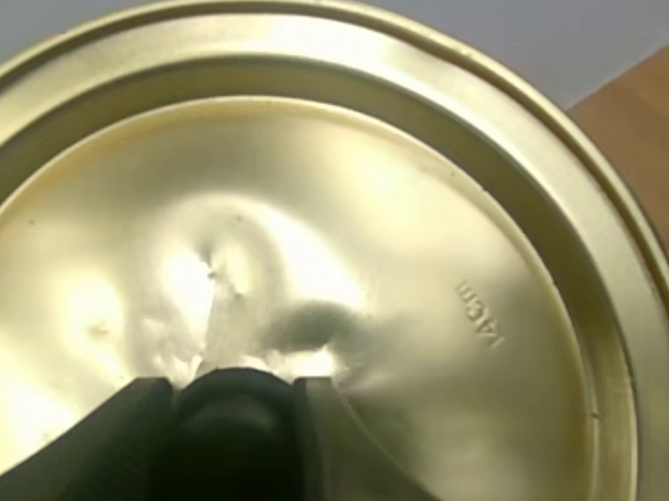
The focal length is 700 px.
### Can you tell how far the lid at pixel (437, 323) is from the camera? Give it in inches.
5.6

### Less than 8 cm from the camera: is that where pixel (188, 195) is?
no

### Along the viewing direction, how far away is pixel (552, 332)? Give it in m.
0.143

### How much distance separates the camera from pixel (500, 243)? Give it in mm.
144

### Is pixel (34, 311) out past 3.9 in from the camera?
yes

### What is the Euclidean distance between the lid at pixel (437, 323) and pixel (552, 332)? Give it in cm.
2.3

